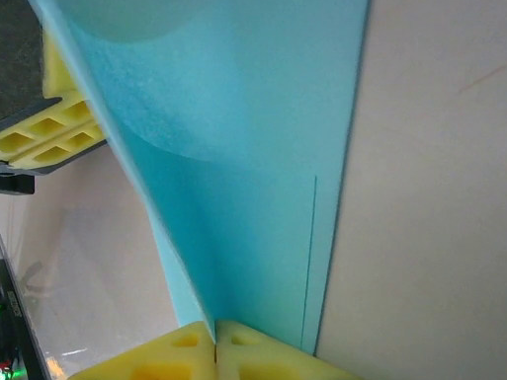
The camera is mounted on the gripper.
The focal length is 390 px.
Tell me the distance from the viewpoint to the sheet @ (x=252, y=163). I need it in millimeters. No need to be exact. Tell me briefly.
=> Depth: 91 millimetres.
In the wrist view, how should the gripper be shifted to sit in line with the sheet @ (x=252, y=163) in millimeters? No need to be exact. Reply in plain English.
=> 8 millimetres right and 40 millimetres up in the gripper's own frame.
